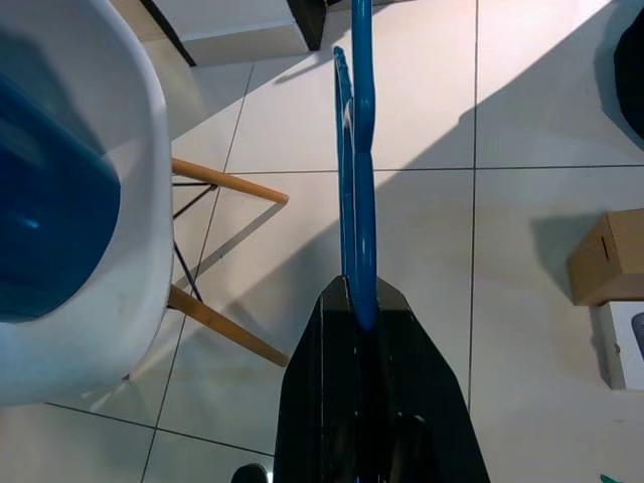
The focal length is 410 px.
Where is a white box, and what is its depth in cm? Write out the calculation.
Location: (620, 324)
Opposite edges: (621, 301), (621, 388)
Apparent span = 388 − 301 = 87 px
Physical span ≈ 12.0 cm
Depth = focal length × physical span ÷ apparent span = 410 × 12.0 ÷ 87 = 56.6 cm
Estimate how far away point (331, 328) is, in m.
0.08
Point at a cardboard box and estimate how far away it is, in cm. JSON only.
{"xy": [607, 262], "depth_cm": 52.7}
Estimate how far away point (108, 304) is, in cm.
45.0
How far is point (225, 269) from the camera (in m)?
0.92
